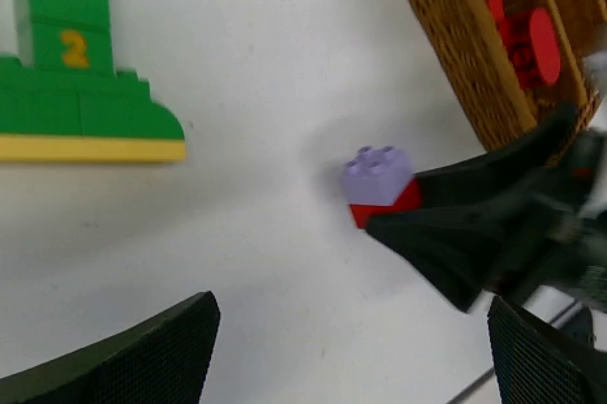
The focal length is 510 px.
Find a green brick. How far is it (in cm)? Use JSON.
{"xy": [76, 50], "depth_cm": 21.8}
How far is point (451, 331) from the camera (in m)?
0.465
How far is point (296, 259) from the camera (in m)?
0.343
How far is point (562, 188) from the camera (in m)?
0.222
